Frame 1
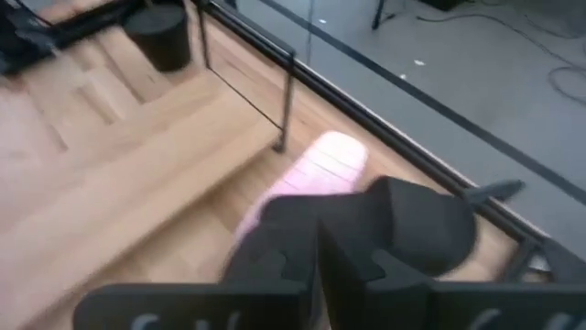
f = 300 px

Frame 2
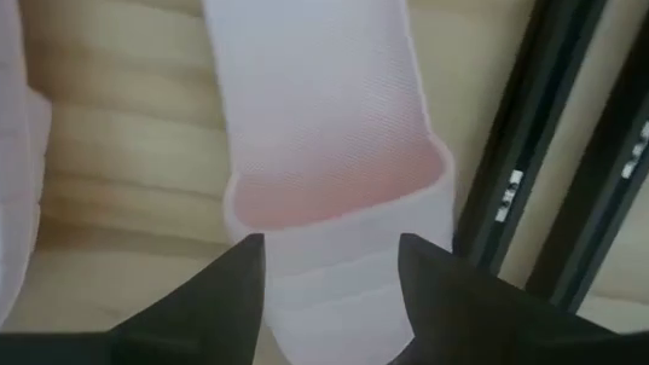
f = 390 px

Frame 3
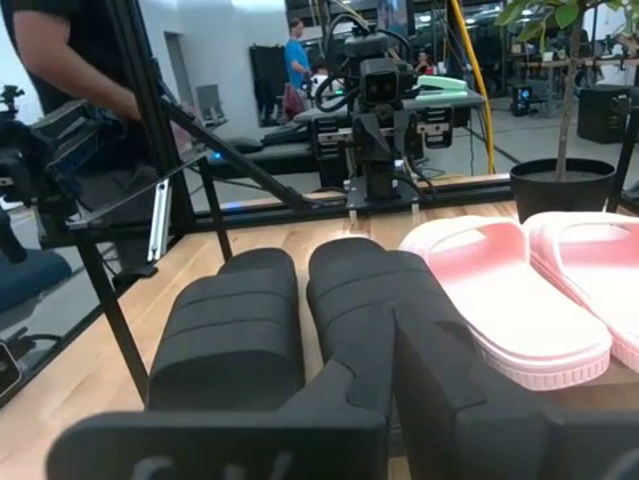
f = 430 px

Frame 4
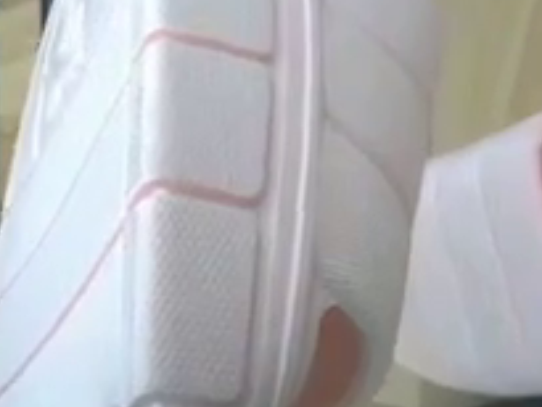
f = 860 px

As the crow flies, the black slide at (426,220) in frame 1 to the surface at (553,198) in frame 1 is 151.8 centimeters.
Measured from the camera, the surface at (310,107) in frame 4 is 12.1 centimeters away.
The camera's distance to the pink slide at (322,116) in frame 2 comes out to 18.0 centimeters.
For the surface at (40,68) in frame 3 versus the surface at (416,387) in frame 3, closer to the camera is the surface at (416,387) in frame 3.
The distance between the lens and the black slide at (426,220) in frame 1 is 31.4 centimeters.
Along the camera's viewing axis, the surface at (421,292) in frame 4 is 35.9 centimeters out.
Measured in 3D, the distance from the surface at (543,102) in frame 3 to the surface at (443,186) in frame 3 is 494.2 centimeters.
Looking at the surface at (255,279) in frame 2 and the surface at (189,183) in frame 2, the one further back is the surface at (189,183) in frame 2.
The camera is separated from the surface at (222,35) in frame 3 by 479.5 centimeters.
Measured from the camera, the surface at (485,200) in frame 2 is 22.7 centimeters away.
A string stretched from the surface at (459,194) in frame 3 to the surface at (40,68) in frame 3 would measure 80.5 centimeters.
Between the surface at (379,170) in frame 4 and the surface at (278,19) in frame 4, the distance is 2.7 centimeters.
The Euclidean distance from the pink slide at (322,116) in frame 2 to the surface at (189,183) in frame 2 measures 8.6 centimeters.
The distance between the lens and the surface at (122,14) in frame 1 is 53.1 centimeters.
